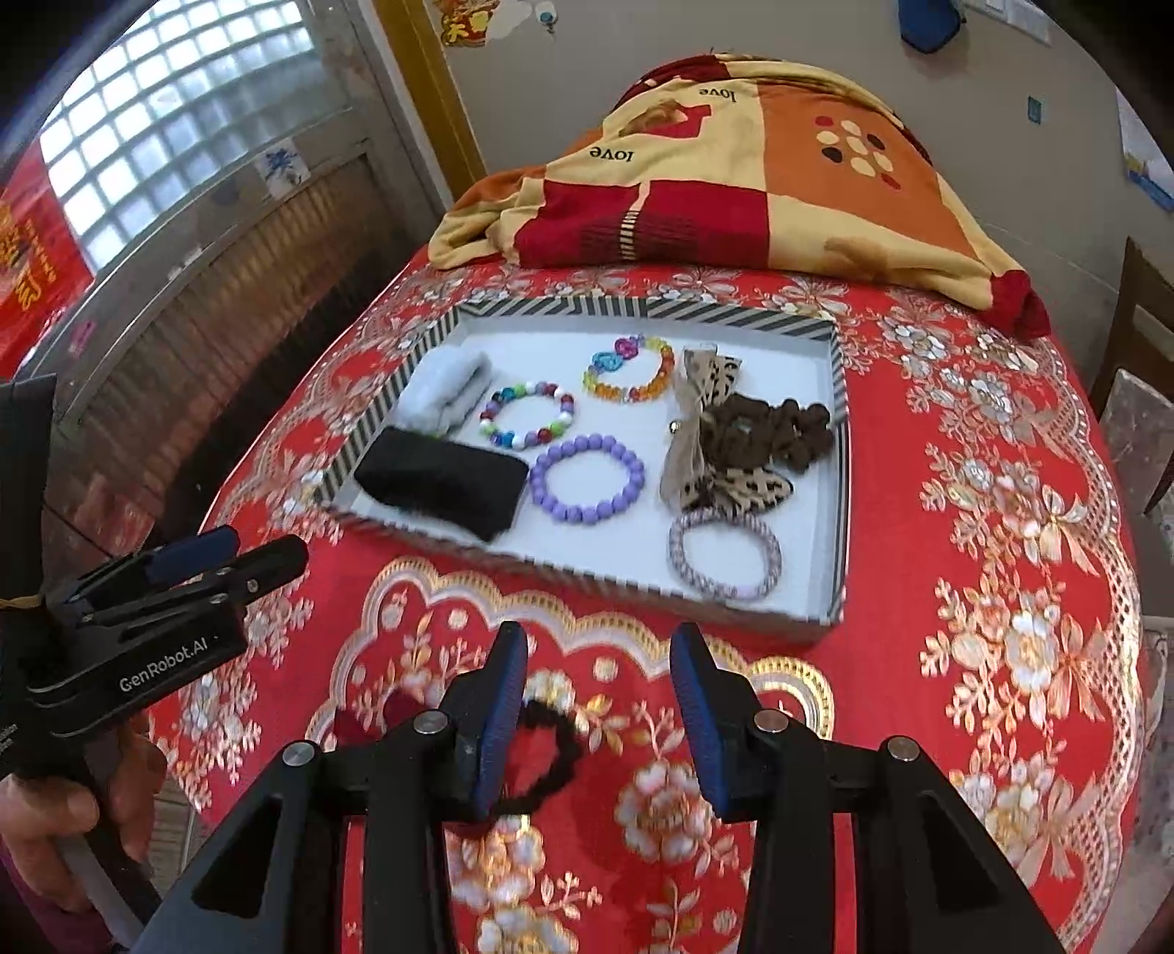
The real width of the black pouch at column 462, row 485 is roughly 1.9 in.
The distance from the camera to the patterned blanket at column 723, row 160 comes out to 14.6 in.
